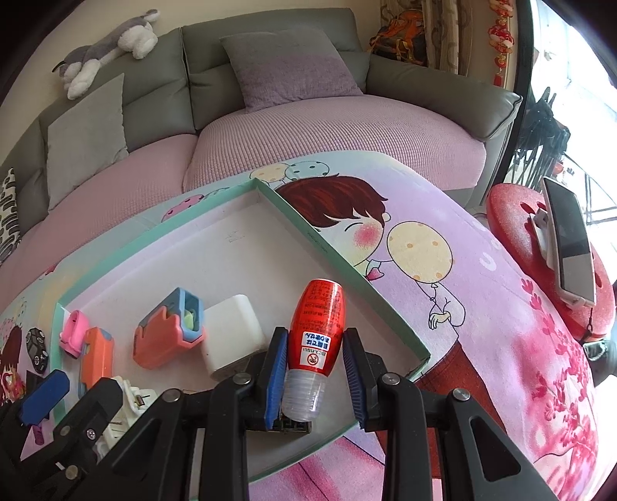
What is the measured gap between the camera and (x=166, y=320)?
0.388 ft

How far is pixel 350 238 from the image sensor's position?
20.2 cm

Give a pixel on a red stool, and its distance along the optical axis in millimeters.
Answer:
(513, 215), 231 millimeters

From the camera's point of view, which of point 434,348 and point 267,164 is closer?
point 434,348

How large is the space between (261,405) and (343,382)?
0.249 ft

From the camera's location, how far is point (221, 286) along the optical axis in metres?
0.183

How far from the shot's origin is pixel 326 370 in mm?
109

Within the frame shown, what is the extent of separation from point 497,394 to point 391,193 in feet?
0.709

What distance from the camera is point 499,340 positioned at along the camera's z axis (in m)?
0.130

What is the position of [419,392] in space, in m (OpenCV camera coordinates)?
(0.037, 0.041, 0.069)

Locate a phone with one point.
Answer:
(570, 246)

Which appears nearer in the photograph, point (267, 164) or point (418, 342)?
point (418, 342)

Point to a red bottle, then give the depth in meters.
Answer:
(317, 327), 0.112 meters

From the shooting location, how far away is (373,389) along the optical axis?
7.4cm

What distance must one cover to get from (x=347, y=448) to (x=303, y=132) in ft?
1.553

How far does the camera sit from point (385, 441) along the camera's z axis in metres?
0.107

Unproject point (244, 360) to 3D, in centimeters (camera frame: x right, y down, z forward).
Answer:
(-3.9, 5.0, 12.4)

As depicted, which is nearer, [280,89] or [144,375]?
[144,375]

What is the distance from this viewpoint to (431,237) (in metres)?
0.194

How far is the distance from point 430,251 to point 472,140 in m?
0.590
